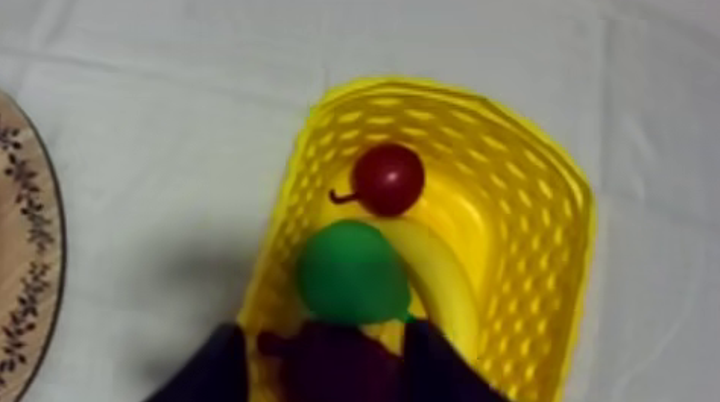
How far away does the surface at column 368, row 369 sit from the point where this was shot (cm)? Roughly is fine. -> roughly 34 centimeters
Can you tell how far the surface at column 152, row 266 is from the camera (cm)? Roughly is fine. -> roughly 37 centimeters
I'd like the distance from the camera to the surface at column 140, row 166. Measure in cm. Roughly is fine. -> roughly 38 centimeters
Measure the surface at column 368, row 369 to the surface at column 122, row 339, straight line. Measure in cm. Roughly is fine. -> roughly 16 centimeters
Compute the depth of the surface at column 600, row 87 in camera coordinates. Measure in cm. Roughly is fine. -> roughly 47 centimeters
